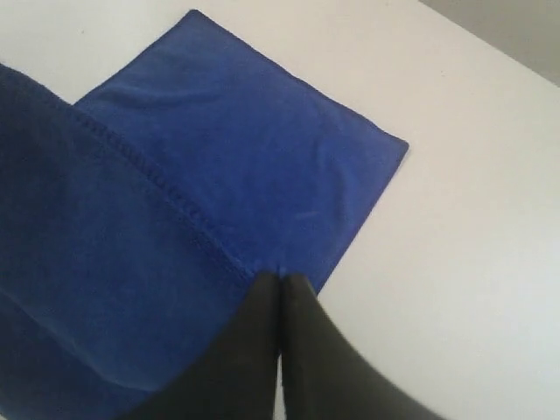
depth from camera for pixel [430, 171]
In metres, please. 0.462 m
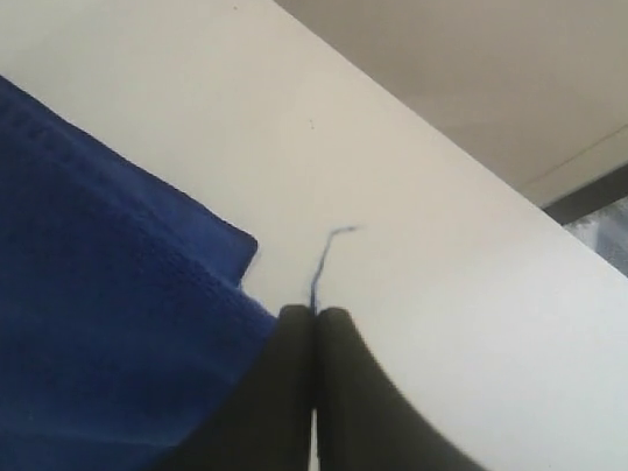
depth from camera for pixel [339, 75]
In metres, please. 0.513 m
